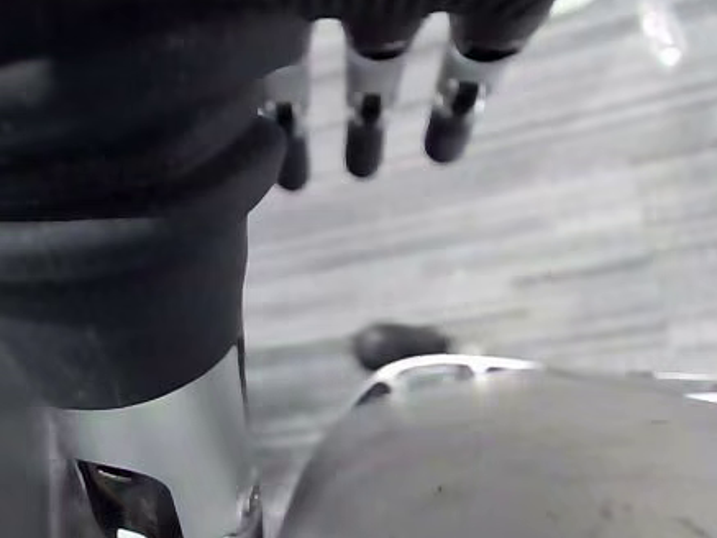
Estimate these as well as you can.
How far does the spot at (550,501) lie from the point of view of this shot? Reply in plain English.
Roughly 104 millimeters.
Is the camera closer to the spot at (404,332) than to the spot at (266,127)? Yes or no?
No
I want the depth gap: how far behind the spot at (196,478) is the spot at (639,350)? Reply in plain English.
My estimate is 450 millimeters.
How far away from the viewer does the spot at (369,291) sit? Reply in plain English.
The camera is 574 millimeters from the spot at (369,291).
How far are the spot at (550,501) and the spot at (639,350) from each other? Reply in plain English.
My estimate is 486 millimeters.
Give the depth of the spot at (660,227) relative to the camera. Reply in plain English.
Looks like 530 millimeters.
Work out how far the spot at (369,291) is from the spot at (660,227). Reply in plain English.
Somewhere around 310 millimeters.
